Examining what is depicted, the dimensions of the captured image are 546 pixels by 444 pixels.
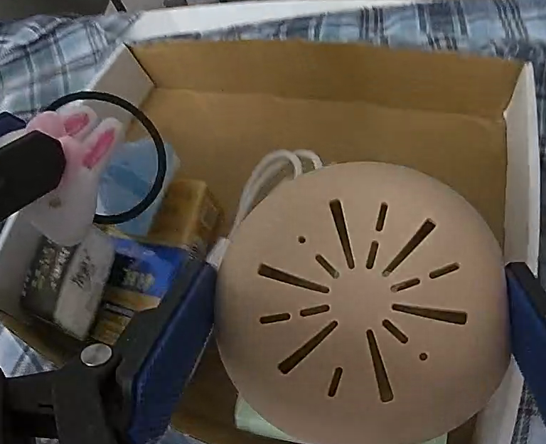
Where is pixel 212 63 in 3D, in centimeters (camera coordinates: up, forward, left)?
(9.2, 24.7, 3.8)

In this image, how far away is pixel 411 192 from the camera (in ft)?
0.376

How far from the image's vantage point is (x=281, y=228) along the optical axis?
0.400 feet

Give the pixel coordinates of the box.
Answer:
(518, 131)

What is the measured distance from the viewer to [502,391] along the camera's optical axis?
121 mm

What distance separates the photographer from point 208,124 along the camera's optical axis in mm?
257

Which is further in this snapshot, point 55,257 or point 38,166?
point 55,257

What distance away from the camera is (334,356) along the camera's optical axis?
108 millimetres

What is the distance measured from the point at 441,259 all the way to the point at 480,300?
0.015 meters

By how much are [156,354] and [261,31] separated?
0.847ft

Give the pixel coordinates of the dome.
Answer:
(362, 309)

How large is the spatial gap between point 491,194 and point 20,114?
34.1 cm

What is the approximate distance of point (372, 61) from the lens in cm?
20.4

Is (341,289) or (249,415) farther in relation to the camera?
(249,415)

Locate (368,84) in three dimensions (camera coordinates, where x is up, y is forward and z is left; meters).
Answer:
(0.072, 0.218, -0.050)

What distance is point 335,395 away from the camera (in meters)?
0.105

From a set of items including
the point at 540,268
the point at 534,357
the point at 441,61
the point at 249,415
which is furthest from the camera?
the point at 441,61

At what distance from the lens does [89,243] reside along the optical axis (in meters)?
0.186

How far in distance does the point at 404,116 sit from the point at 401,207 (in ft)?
0.402
